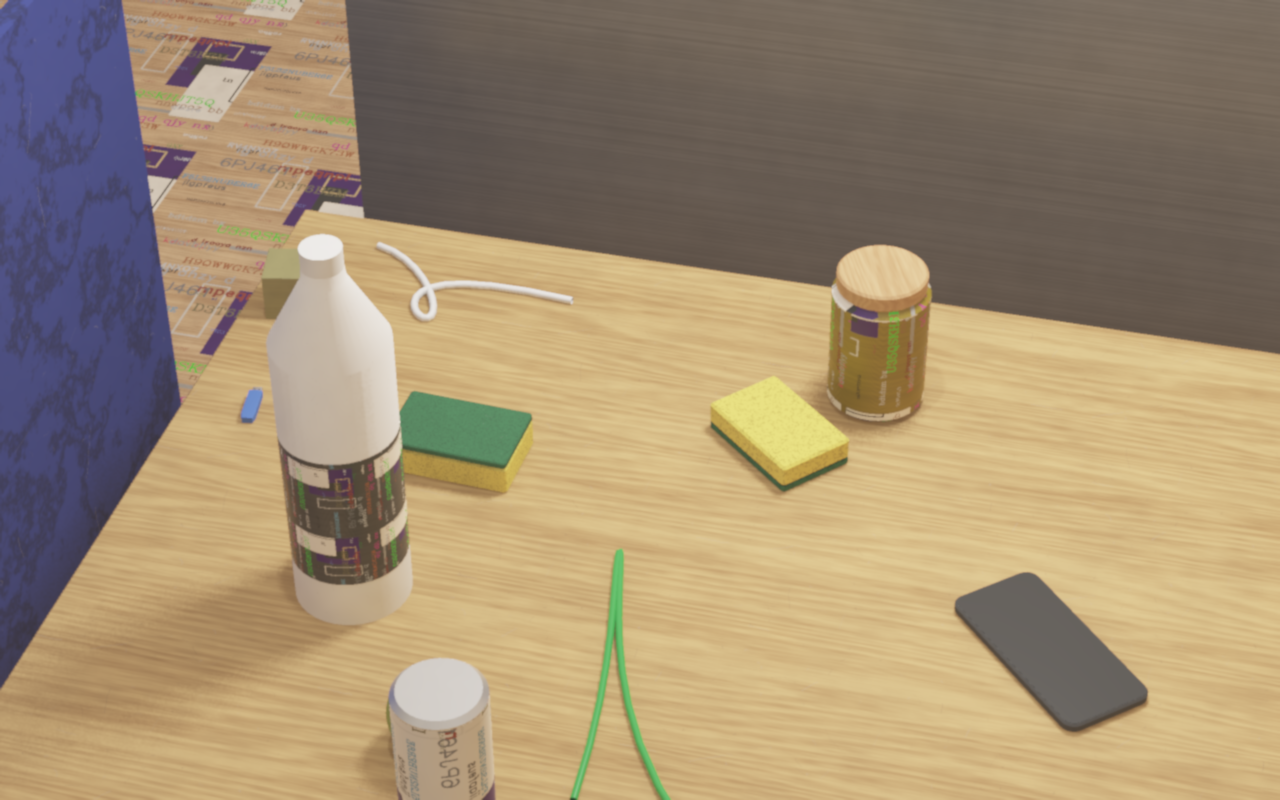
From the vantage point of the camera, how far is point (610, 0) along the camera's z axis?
2.344m

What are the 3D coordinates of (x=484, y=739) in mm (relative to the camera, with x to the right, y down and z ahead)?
(-102, 223, 1729)

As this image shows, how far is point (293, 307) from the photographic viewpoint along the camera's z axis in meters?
1.802

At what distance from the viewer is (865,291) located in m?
2.054

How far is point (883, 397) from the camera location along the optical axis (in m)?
2.105

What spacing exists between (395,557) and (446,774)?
0.813 ft

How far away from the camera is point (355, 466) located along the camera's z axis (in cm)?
185.4

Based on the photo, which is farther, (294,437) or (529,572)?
(529,572)

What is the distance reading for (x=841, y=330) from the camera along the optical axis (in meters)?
2.084

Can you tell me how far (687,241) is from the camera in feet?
8.156

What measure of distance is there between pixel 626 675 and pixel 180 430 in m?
0.462

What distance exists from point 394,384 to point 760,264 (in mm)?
700

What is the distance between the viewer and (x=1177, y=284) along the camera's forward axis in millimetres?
2374

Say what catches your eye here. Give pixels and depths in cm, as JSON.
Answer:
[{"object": "sponge", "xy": [463, 440], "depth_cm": 206.4}]

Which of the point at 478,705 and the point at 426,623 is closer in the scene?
the point at 478,705

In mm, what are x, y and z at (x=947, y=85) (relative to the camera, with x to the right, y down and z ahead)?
(270, -276, 2308)

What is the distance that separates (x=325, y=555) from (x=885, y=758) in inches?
16.84

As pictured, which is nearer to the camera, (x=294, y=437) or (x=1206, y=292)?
(x=294, y=437)
